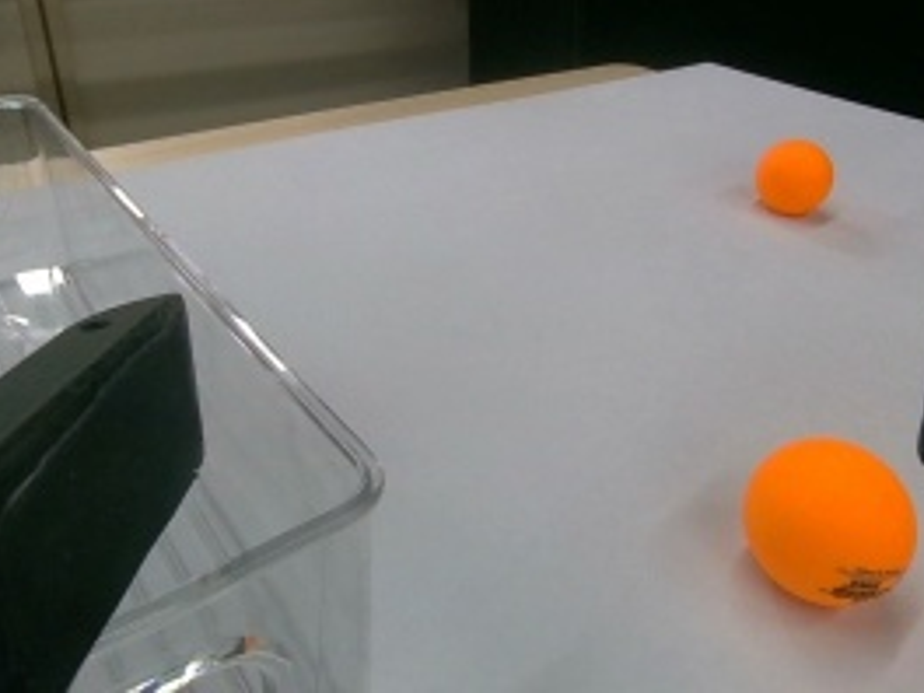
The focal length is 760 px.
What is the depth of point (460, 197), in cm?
40.9
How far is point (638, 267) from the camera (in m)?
0.35
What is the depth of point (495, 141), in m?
0.49
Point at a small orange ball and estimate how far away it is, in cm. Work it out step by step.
Position in the image: (796, 169)
Opposite edges: (794, 141), (794, 215)
Size in the image = 215 − 141 = 74 px
Physical size ≈ 3.9 cm
Distance = focal length × physical size / size in the image = 760 × 3.9 / 74 = 40.1 cm
